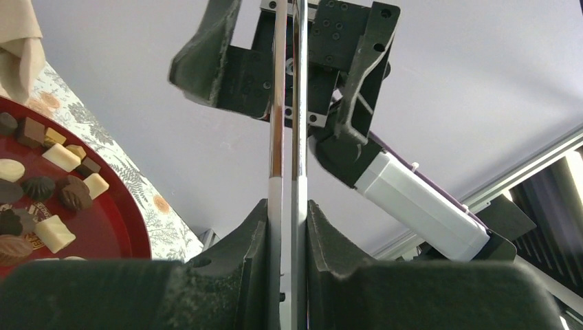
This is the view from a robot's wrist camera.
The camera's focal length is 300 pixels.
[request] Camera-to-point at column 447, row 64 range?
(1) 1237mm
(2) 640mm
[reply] 2
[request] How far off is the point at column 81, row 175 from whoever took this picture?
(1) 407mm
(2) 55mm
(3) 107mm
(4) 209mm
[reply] 1
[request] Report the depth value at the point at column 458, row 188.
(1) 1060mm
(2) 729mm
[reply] 2
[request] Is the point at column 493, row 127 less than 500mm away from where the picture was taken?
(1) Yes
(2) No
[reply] 2
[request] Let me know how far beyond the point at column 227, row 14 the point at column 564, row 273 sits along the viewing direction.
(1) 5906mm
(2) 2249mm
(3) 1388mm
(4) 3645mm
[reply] 4
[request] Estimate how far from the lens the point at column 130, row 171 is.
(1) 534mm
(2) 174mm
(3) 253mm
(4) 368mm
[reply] 1
